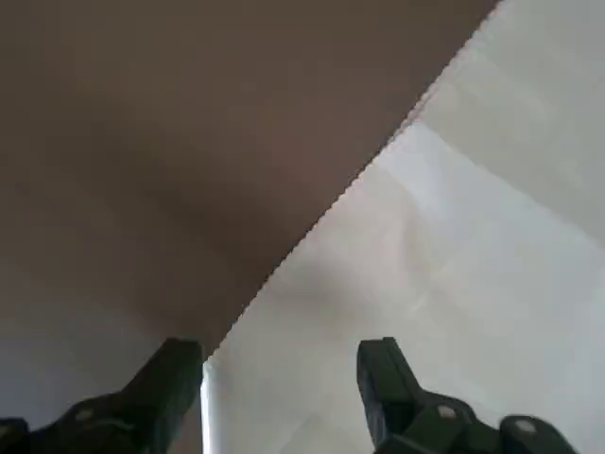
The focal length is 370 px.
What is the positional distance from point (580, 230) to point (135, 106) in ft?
0.966

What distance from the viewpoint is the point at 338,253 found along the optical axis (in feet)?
0.784

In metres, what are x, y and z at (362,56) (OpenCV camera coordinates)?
(0.035, -0.106, 0.221)

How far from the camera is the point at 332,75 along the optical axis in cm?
22.3

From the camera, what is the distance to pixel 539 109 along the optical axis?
0.225 m

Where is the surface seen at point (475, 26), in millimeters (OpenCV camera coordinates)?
(103, -124, 219)

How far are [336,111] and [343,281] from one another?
0.357ft

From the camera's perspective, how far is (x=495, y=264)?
239mm

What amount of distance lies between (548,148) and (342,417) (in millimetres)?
226

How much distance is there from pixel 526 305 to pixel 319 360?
144mm

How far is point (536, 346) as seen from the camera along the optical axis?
0.813 feet

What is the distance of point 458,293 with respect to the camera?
243mm

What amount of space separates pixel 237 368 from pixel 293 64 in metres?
0.202

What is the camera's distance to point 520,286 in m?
0.241

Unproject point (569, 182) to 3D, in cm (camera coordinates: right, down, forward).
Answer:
(16.8, -3.1, 23.1)

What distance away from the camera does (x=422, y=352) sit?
0.817ft

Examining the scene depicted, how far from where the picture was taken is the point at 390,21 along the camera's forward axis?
219 mm

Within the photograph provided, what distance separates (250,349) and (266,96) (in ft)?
0.544
